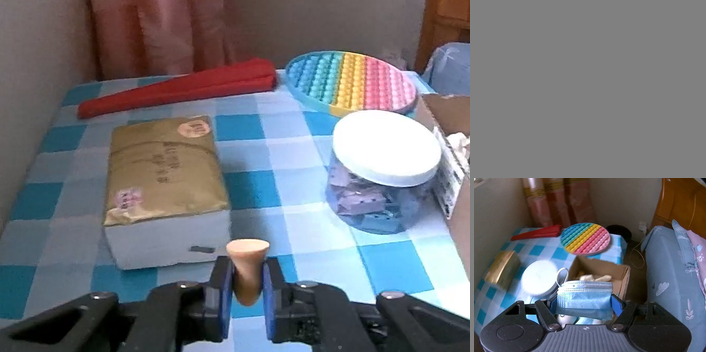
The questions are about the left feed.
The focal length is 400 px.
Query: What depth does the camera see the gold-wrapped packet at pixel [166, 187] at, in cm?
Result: 29.5 centimeters
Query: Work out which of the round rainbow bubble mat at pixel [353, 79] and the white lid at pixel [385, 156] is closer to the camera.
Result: the white lid
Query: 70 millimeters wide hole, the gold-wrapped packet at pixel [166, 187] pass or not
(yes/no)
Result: no
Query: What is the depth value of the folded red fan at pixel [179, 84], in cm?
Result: 52.7 centimeters
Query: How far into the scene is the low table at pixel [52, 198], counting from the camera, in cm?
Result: 37.2 centimeters
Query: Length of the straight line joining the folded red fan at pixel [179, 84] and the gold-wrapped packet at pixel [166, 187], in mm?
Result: 269 millimeters
